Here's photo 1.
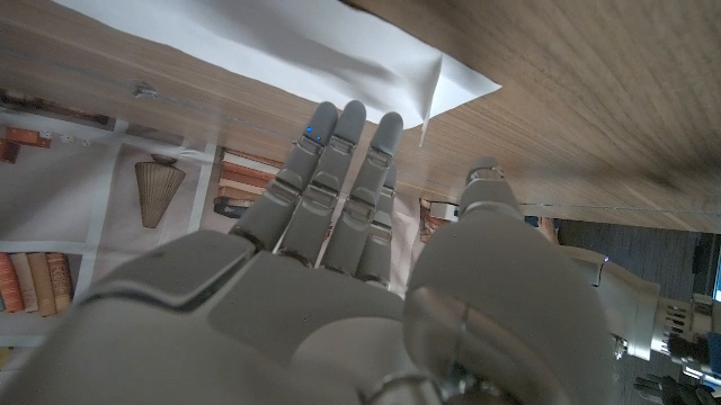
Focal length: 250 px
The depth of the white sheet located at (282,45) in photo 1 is 140 mm.
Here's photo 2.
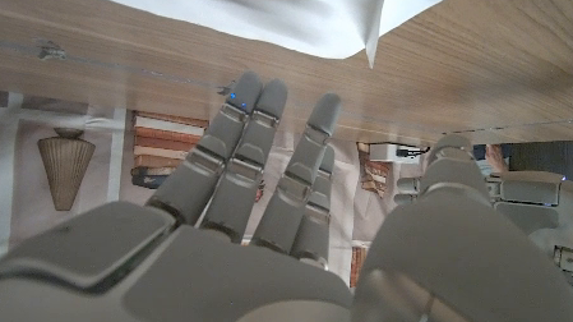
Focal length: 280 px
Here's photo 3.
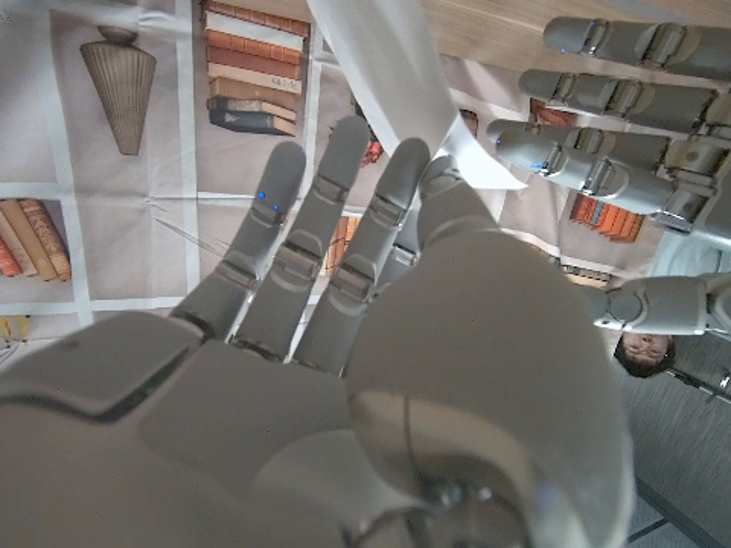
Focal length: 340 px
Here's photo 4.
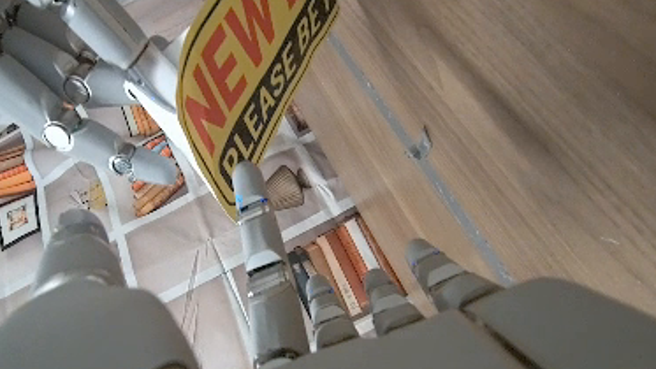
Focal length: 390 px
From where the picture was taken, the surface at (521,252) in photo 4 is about 267 mm away.
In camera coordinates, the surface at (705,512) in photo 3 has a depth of 1531 mm.
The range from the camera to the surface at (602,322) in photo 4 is 68 mm.
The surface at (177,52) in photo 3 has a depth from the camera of 440 mm.
